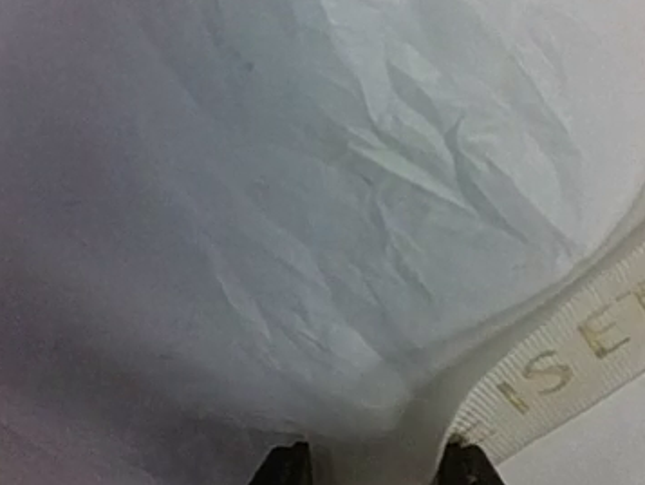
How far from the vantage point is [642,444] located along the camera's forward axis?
0.312ft

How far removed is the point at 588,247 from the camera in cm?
8.5

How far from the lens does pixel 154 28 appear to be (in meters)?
0.081

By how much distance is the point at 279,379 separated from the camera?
93mm

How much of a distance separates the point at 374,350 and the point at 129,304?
0.038m

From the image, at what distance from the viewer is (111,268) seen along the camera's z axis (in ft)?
0.301

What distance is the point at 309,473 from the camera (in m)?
0.097

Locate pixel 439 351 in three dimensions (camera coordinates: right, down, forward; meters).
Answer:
(0.017, 0.016, 0.090)

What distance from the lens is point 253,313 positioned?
9.0 cm

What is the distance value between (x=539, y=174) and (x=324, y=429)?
0.051m

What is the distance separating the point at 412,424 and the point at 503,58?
0.057m

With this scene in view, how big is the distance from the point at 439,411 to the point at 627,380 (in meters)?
0.032

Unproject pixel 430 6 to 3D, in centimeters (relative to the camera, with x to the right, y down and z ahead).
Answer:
(1.4, -3.1, 7.6)

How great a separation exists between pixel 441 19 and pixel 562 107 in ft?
0.070

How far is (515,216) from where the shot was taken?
83 mm

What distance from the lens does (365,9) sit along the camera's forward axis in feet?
0.254

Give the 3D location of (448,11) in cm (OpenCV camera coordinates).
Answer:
(1.7, -3.0, 7.6)

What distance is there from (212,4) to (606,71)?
0.185 feet
